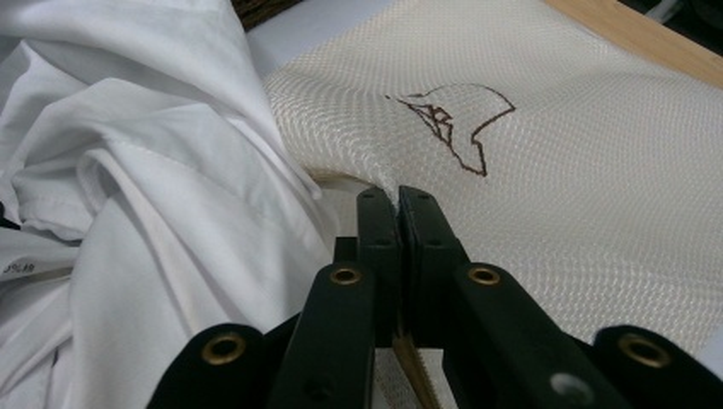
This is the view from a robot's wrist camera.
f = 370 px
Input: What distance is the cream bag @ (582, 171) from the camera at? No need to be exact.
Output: about 23 centimetres
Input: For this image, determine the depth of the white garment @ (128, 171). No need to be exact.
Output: about 16 centimetres
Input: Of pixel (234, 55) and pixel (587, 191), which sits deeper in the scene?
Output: pixel (587, 191)
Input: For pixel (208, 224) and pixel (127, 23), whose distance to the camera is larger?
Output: pixel (127, 23)
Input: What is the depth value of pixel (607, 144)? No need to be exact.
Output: about 24 centimetres
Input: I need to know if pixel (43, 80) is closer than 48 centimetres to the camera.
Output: yep
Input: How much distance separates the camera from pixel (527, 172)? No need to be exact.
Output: about 22 centimetres
